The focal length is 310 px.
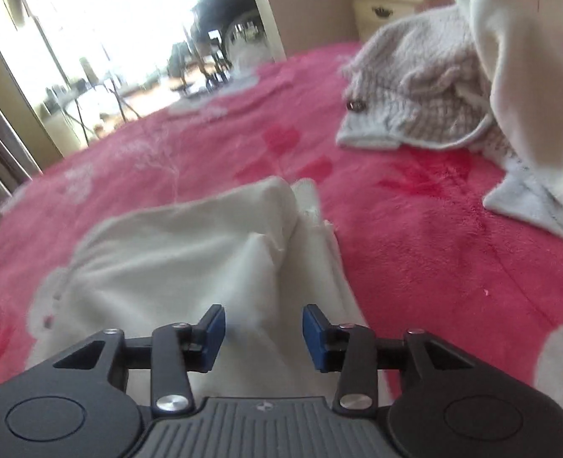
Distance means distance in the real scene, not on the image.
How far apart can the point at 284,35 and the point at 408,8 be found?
0.685 meters

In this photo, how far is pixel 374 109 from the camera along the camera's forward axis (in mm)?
383

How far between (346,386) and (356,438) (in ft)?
0.054

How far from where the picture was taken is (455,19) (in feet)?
0.879

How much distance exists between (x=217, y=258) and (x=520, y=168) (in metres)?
0.302

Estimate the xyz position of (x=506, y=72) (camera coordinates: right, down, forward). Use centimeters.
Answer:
(19.9, -13.9, 19.9)

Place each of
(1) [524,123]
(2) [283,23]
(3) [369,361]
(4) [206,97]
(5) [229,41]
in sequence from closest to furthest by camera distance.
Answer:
1. (3) [369,361]
2. (1) [524,123]
3. (4) [206,97]
4. (2) [283,23]
5. (5) [229,41]

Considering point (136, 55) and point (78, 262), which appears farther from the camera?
point (136, 55)

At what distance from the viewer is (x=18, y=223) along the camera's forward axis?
1.540 feet

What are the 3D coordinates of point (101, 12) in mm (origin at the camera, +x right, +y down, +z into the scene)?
(-1646, -2045, 2063)

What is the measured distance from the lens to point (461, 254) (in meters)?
0.225

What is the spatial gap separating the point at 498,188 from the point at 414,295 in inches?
5.99

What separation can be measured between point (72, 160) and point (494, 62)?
0.742 metres

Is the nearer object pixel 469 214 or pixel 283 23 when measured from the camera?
pixel 469 214

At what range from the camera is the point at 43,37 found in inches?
61.86

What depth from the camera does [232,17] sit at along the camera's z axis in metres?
1.566

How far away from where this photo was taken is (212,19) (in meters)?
1.571

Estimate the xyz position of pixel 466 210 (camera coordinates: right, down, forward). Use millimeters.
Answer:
(170, -18, 252)

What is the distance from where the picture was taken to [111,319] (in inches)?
7.35

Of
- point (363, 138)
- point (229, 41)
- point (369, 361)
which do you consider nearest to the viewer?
point (369, 361)

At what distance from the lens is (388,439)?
4.8 centimetres

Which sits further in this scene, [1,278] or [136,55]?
[136,55]

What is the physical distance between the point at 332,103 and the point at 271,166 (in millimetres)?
154
